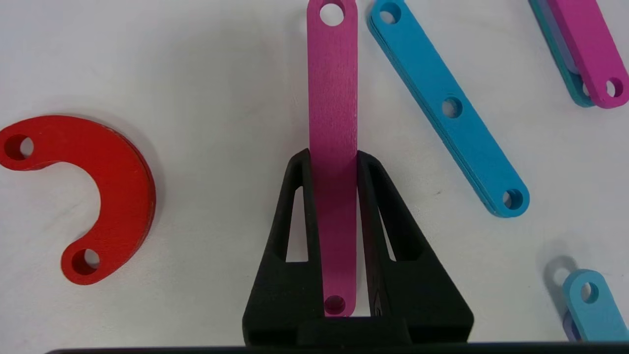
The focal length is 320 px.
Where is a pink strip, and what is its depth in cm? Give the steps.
Pixel: (332, 73)
Opposite edges: (311, 158), (356, 158)
Size in the image = 356 - 311 = 45 px
True size ≈ 1.7 cm
Depth = focal length × true size / size in the image = 320 × 1.7 / 45 = 12.1 cm
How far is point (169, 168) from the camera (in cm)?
13.5
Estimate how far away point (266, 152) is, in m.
0.140
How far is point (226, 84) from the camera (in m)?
0.140
